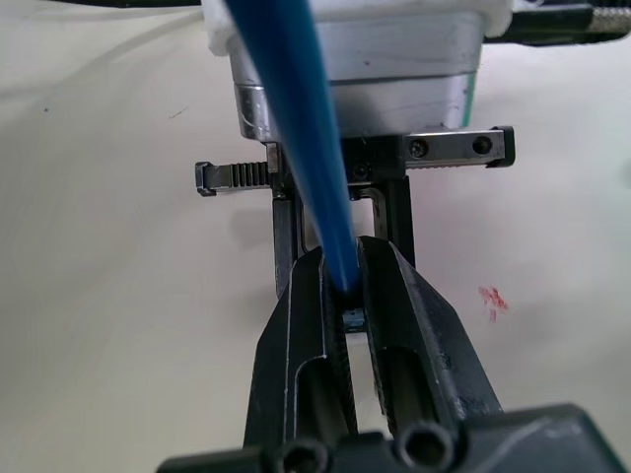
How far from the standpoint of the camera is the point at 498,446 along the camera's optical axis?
49 mm

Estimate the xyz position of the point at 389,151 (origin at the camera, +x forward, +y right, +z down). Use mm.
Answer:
(114, 23, -25)

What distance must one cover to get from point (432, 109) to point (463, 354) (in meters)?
0.05

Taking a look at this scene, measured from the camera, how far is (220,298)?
0.550 feet

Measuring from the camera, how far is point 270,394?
0.06 metres

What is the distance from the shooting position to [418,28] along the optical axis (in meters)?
0.07

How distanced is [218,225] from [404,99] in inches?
4.66

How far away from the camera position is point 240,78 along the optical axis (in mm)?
85

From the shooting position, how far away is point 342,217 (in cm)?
6.5

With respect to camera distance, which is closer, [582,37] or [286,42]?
[286,42]

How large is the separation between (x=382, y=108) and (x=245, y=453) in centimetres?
6.5

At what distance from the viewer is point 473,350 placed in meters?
0.07

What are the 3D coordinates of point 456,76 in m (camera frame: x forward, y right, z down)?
(0.078, 0.030, -0.033)

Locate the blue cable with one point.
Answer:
[296, 107]

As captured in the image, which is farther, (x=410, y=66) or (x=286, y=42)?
(x=410, y=66)

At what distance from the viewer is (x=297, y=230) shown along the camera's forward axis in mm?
128

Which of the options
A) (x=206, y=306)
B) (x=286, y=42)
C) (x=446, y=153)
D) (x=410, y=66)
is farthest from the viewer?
(x=206, y=306)
